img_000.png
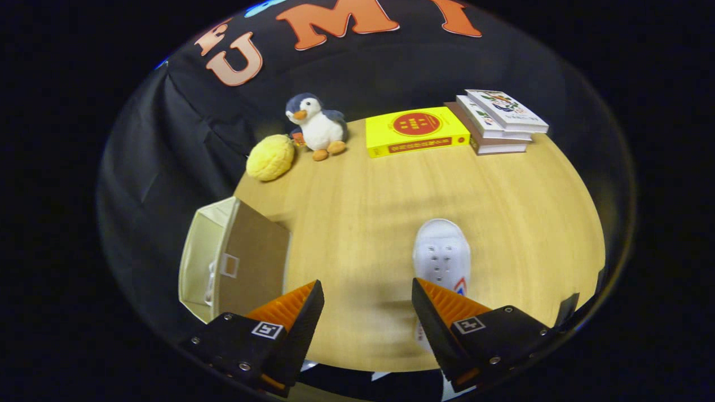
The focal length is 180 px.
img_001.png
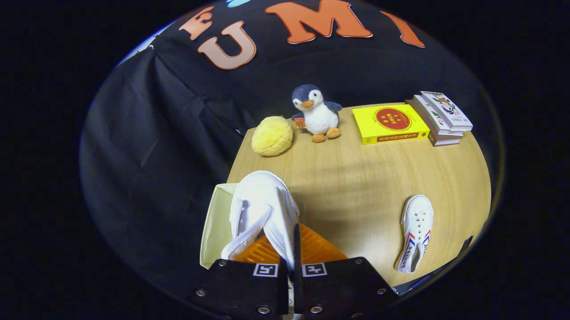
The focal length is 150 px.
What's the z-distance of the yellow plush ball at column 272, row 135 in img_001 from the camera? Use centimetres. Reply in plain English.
The distance from the camera to the yellow plush ball at column 272, row 135 in img_001 is 49 cm.
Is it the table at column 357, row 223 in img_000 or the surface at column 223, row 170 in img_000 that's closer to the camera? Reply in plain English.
Comparing the table at column 357, row 223 in img_000 and the surface at column 223, row 170 in img_000, the smaller distance from the camera belongs to the table at column 357, row 223 in img_000.
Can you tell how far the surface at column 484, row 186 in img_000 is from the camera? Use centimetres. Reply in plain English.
The z-distance from the camera to the surface at column 484, row 186 in img_000 is 32 cm.
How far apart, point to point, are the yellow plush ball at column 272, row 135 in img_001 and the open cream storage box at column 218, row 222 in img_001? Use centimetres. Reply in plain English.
The distance from the yellow plush ball at column 272, row 135 in img_001 to the open cream storage box at column 218, row 222 in img_001 is 35 cm.
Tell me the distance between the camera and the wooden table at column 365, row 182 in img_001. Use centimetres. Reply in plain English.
From where the picture was taken, the wooden table at column 365, row 182 in img_001 is about 37 cm away.
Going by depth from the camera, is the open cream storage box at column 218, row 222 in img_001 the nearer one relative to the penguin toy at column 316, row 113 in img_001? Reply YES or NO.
YES
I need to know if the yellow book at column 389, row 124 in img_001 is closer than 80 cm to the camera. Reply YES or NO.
YES
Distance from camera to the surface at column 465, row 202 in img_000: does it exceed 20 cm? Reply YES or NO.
YES
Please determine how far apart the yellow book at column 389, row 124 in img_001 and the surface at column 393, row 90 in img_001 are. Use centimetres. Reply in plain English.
The Euclidean distance from the yellow book at column 389, row 124 in img_001 to the surface at column 393, row 90 in img_001 measures 29 cm.
